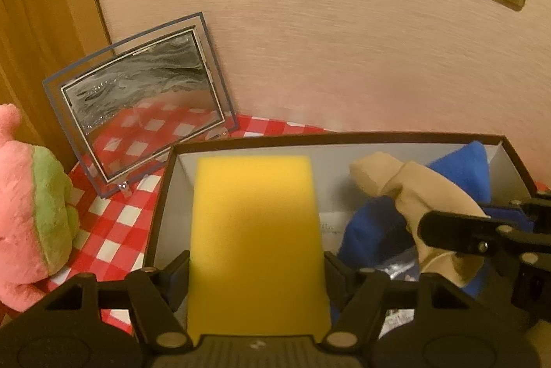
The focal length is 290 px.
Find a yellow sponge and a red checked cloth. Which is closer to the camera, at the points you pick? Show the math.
Yellow sponge: pixel (257, 279), depth ≈ 12.7 cm
Red checked cloth: pixel (110, 242), depth ≈ 31.5 cm
Compare the depths: 12.7 < 31.5
Closer: yellow sponge
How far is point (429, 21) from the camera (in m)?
0.248
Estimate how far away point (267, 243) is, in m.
0.136
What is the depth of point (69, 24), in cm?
32.0
